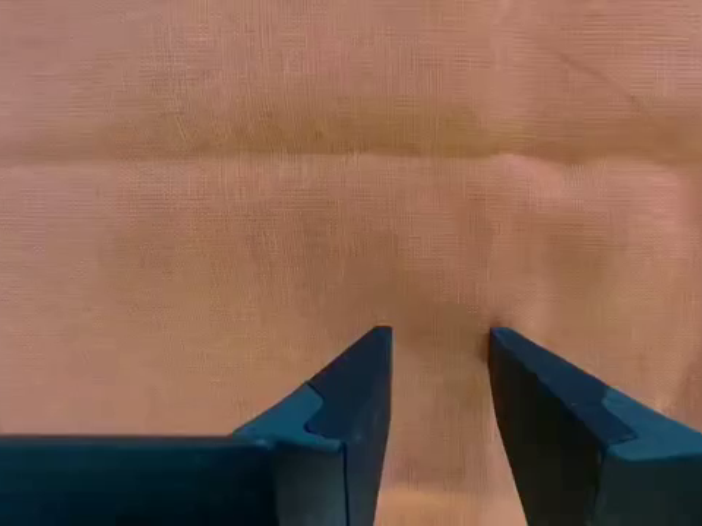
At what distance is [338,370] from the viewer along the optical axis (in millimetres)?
80

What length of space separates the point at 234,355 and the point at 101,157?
0.054 metres

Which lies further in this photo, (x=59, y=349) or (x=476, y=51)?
(x=59, y=349)

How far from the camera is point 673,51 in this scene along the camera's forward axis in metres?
0.092

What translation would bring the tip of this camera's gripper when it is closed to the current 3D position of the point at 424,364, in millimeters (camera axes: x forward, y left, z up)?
(6, 4, -4)

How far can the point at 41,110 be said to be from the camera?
0.356ft

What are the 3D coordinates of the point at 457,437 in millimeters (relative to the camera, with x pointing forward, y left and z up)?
(118, -27, -45)

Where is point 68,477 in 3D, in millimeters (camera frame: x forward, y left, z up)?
(37, 21, -16)

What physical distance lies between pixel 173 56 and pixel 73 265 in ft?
0.175

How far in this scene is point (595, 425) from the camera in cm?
5.9

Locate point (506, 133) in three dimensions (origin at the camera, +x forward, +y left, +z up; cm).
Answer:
(9.9, -3.4, 2.8)

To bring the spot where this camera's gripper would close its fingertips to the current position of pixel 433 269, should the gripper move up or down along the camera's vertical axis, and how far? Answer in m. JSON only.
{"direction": "up", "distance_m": 0.019}

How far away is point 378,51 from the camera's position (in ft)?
0.322

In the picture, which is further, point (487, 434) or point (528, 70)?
point (487, 434)

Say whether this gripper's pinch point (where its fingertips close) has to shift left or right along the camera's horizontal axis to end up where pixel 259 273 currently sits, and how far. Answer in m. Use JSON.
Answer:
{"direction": "left", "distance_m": 0.042}

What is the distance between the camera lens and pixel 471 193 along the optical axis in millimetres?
103

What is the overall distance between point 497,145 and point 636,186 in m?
0.033

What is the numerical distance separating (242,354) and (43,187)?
0.058 meters

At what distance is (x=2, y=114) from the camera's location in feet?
0.360

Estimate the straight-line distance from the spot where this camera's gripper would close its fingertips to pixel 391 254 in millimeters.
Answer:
25

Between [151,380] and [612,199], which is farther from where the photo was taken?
[151,380]

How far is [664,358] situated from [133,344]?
0.424 feet

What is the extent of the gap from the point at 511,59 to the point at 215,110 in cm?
6.3

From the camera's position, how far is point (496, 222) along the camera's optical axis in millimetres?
104

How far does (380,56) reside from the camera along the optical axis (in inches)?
3.87
